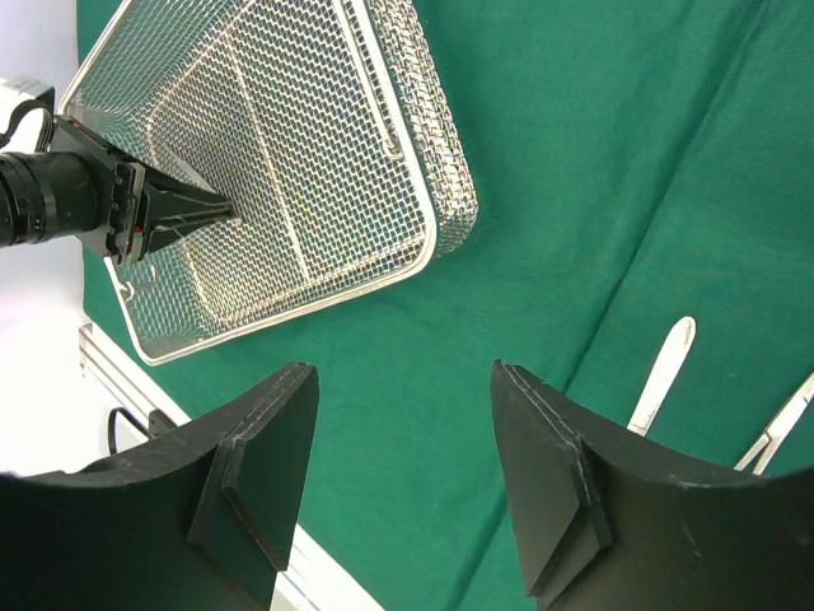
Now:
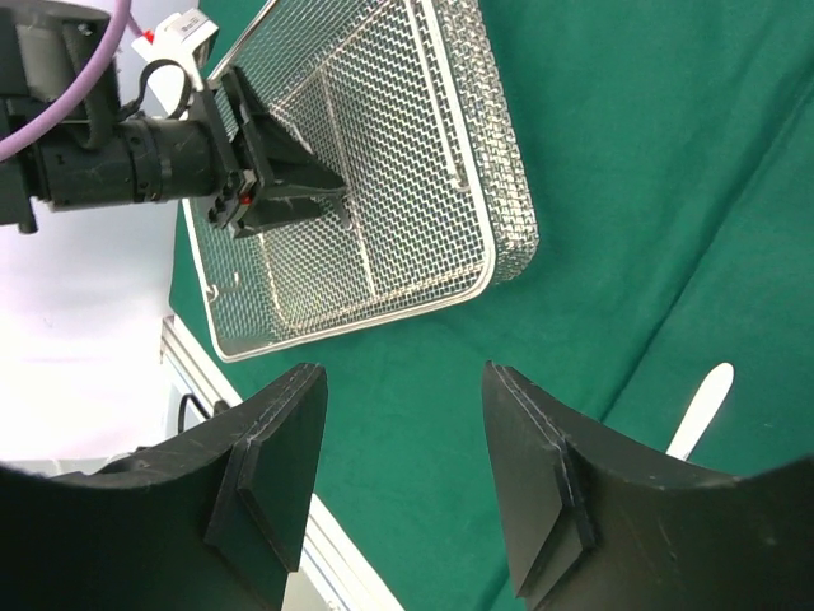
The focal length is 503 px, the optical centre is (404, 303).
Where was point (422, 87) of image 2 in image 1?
[341, 48]
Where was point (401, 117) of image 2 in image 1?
[320, 83]
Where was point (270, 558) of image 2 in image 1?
on the gripper
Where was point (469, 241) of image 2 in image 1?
[406, 213]
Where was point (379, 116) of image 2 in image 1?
[296, 83]
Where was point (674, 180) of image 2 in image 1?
[623, 130]
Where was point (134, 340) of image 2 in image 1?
[45, 355]
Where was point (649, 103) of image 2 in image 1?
[591, 49]
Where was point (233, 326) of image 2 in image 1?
[155, 325]
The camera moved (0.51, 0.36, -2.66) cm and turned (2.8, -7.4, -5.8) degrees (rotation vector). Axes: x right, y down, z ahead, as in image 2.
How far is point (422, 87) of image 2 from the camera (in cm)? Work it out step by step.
In image 1: (341, 48)
Lens distortion: small
Without the rotation = (341, 48) rotated by (-2.8, 7.4, 5.8) degrees = (431, 78)
Disparity in x = 431 − 422 = 9 px, too small to triangulate
Depth by eye ≈ 35.8 cm
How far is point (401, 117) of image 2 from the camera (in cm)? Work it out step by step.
In image 1: (320, 83)
Lens distortion: small
Without the rotation = (320, 83) rotated by (-2.8, 7.4, 5.8) degrees = (407, 110)
Disparity in y = 110 − 117 = -7 px, too small to triangulate
Depth by eye ≈ 38.1 cm
